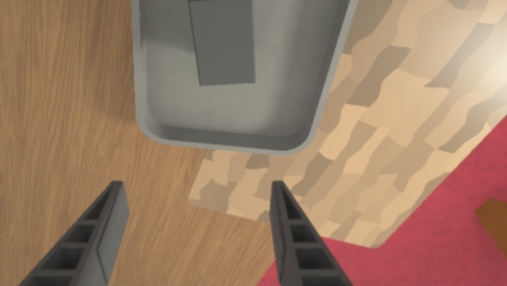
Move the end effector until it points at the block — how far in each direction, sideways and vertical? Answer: 0.9 cm right; 1.3 cm up
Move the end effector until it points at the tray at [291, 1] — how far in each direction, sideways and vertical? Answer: 6.4 cm right; 1.9 cm up
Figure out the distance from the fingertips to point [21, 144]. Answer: 33.2 cm
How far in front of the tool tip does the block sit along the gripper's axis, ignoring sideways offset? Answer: 14.1 cm
